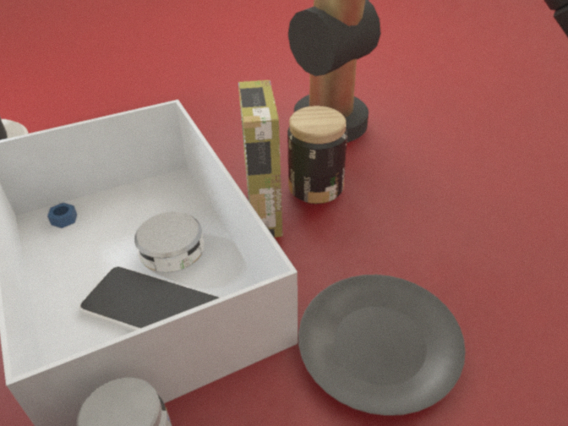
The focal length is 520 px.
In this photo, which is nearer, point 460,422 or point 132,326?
point 460,422

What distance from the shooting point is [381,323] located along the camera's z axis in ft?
1.984

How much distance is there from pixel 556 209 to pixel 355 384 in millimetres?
435

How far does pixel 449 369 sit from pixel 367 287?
138mm

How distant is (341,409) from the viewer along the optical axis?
53.1 cm

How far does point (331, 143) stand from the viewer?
0.707m

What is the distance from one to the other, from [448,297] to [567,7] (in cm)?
34.5

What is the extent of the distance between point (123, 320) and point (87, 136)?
27.8 cm

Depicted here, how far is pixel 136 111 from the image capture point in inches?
29.52

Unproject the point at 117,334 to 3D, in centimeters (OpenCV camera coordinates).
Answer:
(-18.8, 13.8, 60.7)

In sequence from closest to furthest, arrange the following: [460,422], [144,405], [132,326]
[144,405]
[460,422]
[132,326]

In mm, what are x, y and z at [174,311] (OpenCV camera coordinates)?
(-127, 115, 618)

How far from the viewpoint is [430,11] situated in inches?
53.26

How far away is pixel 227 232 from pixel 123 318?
0.592 ft

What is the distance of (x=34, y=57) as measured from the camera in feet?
3.805

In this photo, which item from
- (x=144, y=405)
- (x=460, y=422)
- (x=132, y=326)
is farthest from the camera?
(x=132, y=326)

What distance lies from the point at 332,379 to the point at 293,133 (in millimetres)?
334

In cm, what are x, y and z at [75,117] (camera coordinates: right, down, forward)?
(-37.5, -17.3, 97.1)

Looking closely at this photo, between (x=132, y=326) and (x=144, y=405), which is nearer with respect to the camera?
(x=144, y=405)

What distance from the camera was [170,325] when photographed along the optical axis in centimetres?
47.7

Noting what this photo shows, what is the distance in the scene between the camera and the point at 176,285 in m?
0.648

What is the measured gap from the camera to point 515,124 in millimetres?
932
